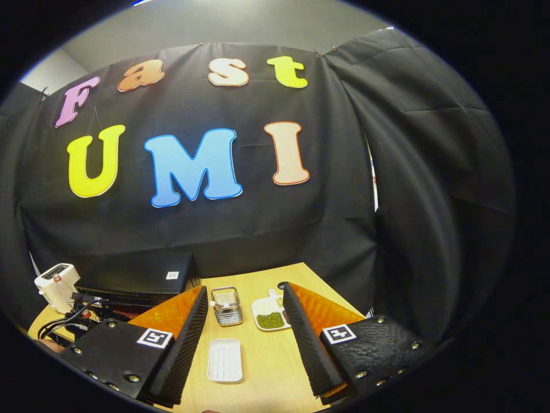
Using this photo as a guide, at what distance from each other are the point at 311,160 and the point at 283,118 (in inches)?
9.15

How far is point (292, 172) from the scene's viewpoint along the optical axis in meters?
0.722

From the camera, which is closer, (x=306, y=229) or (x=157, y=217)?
(x=157, y=217)

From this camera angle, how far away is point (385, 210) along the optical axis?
73.4 centimetres

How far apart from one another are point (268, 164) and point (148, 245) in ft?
1.923

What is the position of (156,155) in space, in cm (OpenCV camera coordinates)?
(-42.0, -21.7, 54.2)

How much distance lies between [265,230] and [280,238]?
75mm

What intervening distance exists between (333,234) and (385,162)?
1.446 feet

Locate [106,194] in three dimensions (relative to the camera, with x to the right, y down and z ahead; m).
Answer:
(-0.625, -0.060, 0.474)

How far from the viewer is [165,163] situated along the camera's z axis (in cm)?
55.9

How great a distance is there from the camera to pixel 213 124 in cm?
60.7

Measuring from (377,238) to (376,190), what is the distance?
10.39 inches

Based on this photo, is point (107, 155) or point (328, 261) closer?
point (107, 155)

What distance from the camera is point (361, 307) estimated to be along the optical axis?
817 millimetres

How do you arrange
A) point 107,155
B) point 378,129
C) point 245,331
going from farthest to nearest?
point 378,129 → point 107,155 → point 245,331

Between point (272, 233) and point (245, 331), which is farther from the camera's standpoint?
point (272, 233)

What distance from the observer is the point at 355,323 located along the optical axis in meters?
0.068

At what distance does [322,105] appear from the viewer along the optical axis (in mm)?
740

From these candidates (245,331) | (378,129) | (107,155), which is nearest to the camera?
(245,331)

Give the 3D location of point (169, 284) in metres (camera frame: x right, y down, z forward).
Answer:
(-0.222, 0.194, 0.316)

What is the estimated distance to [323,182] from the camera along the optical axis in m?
0.769

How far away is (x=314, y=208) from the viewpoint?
0.767 metres
